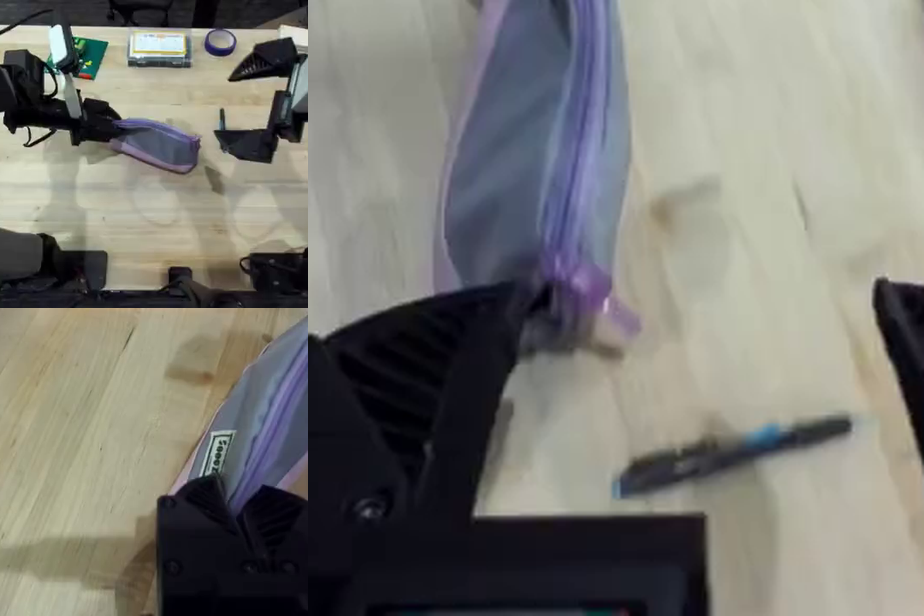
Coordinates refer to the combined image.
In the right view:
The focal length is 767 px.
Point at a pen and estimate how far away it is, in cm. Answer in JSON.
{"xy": [730, 455], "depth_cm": 38.6}
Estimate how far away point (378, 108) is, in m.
0.390
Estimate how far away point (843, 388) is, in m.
0.422
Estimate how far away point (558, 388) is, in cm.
37.6
